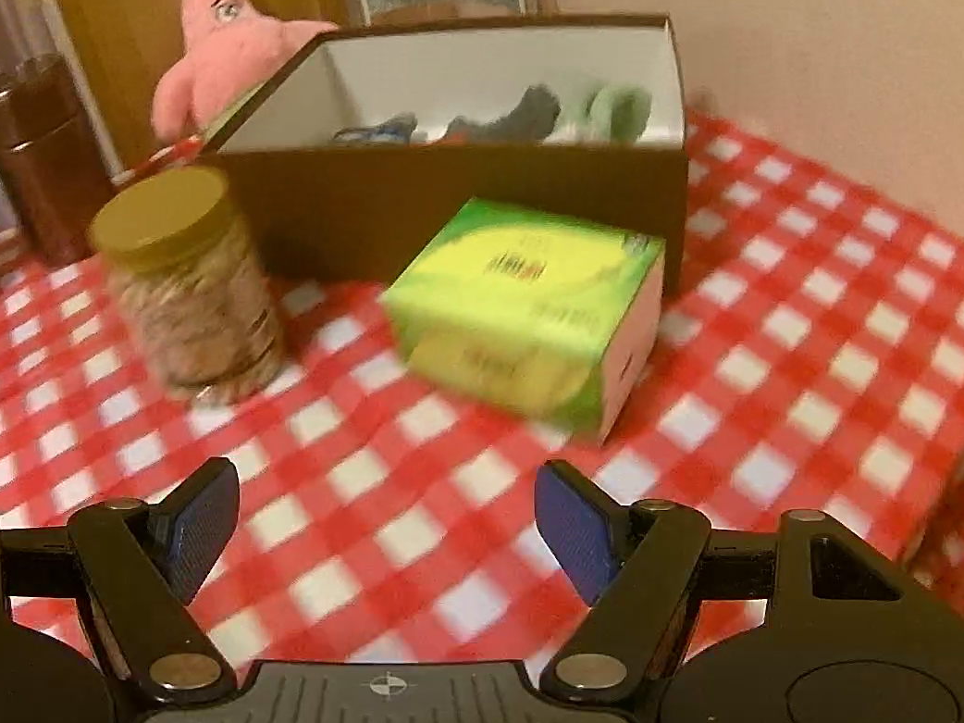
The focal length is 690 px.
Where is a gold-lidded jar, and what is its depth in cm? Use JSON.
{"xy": [191, 282], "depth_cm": 40.7}
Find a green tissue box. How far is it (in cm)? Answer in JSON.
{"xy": [528, 305], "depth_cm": 34.9}
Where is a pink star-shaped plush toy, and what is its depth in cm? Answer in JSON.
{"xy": [223, 37], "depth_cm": 66.6}
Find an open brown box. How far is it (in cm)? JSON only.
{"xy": [420, 183], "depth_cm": 44.5}
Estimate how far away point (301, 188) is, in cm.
48.1
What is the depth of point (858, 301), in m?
0.401
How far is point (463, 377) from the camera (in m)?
0.395
